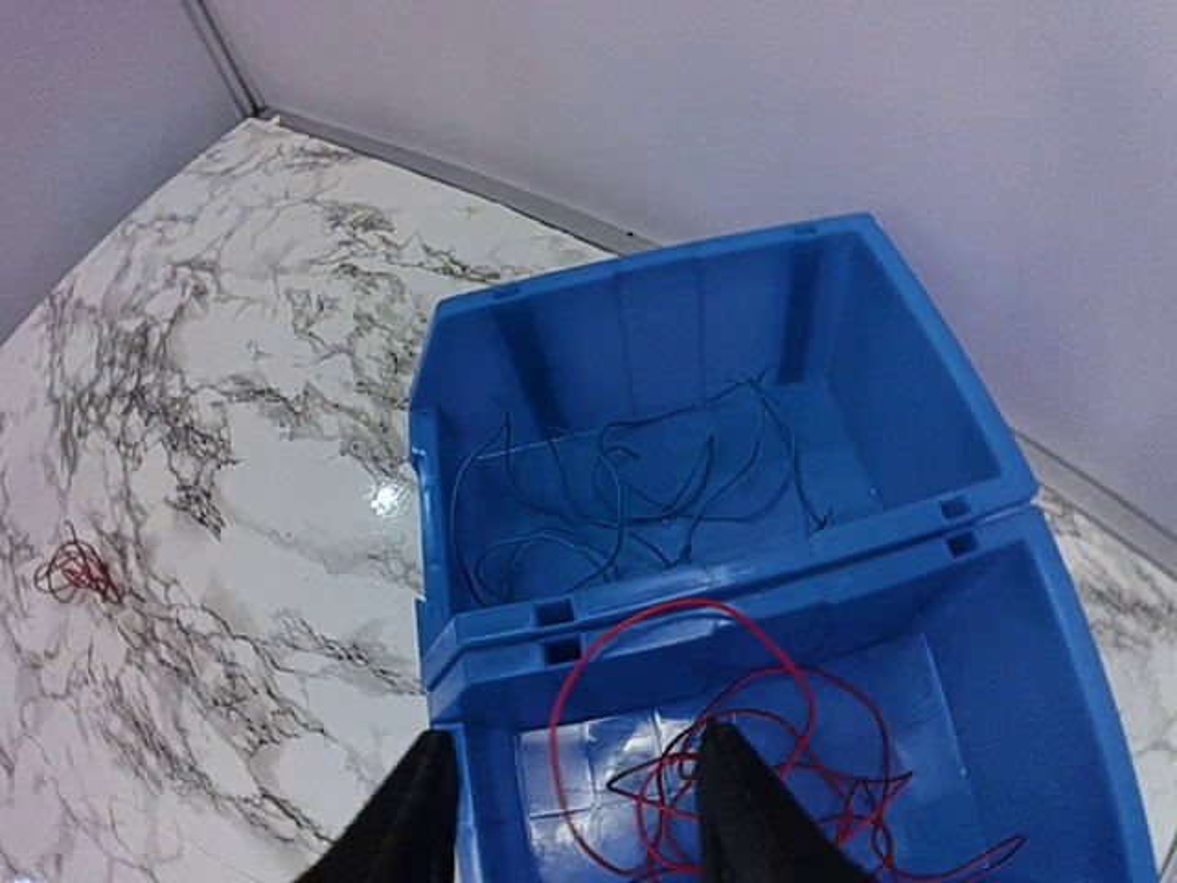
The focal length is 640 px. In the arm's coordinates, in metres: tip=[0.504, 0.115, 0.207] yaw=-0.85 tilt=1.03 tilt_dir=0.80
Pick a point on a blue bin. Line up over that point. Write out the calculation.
Blue bin: at (651, 359)
Spot straight below the gripper: (634, 782)
Gap right in the picture ≈ 0.021 m
Gap up in the picture ≈ 0.192 m
Picture right, in the arm's axes = (cos(yaw), sin(yaw)) = (cos(-0.85), sin(-0.85)) = (0.660, -0.751)
Picture up, in the arm's axes = (-sin(yaw), cos(yaw)) = (0.751, 0.660)
Move = gap right × picture right + gap up × picture up = 0.021 × (0.660, -0.751) + 0.192 × (0.751, 0.660) = (0.158, 0.111) m
Target = tip + move = (0.504, 0.115) + (0.158, 0.111) = (0.662, 0.226) m
Length of the move = √(0.158² + 0.111²) = 0.193 m
Lined up before the move (within 0.02 m)? 0.193 ≥ 0.02, so no
